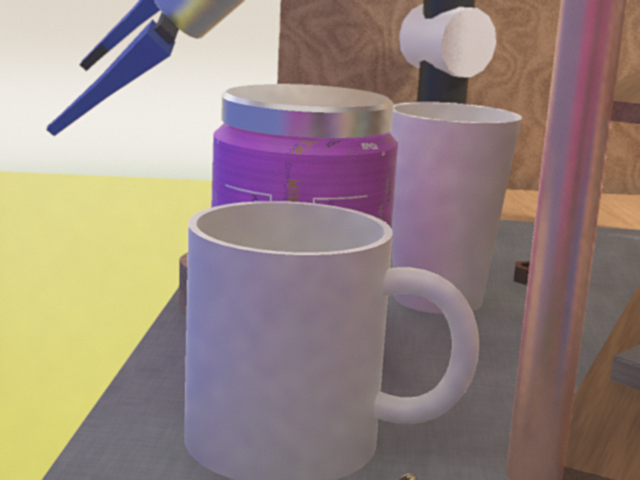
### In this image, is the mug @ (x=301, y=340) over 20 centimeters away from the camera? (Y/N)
Y.

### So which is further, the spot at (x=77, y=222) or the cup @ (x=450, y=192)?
The spot at (x=77, y=222).

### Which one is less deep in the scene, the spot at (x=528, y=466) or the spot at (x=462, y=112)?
The spot at (x=528, y=466).

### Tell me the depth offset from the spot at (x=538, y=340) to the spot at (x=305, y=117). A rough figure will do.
6 centimeters.

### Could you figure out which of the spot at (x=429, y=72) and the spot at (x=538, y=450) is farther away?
The spot at (x=429, y=72).

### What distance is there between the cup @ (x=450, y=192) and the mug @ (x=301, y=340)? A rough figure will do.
21 centimeters.

